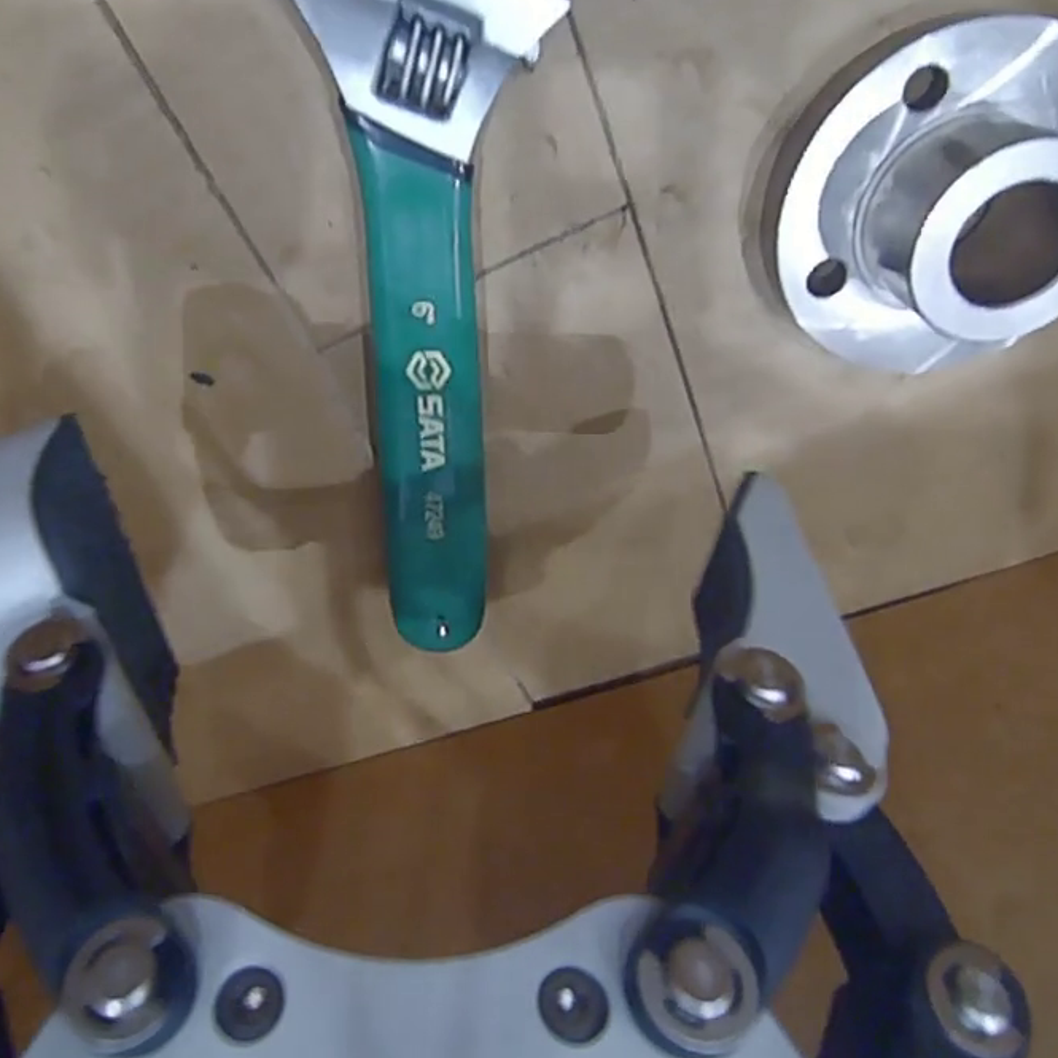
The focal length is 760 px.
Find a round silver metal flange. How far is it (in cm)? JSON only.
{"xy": [947, 199], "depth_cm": 10.2}
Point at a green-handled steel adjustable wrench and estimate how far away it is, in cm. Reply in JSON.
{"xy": [423, 24], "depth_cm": 10.8}
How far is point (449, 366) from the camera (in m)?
0.14
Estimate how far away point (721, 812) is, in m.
0.08
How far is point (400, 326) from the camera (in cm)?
13.1
